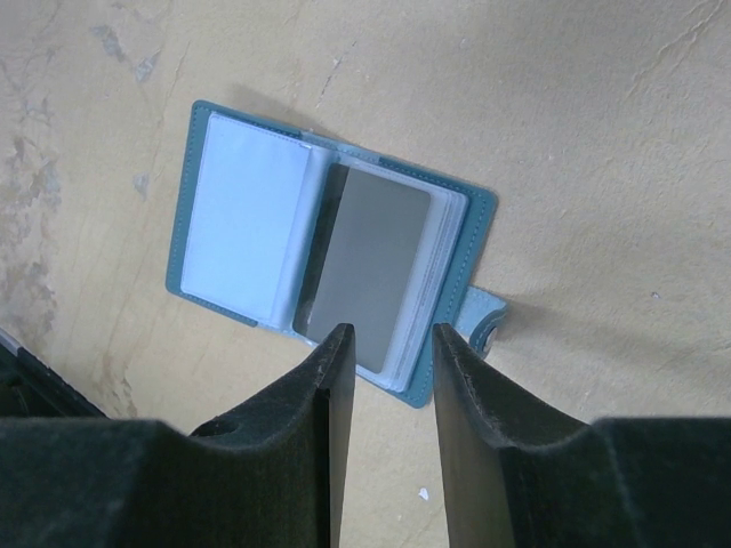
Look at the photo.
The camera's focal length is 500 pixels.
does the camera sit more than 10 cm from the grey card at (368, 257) yes
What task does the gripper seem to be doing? It seems to be reaching for an open card holder lying on a flat surface.
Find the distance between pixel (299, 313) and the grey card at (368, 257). 5.0 cm
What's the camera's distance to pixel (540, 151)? 19.0 cm
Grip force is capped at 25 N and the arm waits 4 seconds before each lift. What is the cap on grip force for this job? The grip force is capped at 25 N.
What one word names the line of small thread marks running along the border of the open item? Stitching
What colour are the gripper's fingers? Black or dark grey
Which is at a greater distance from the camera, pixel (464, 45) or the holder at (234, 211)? the holder at (234, 211)
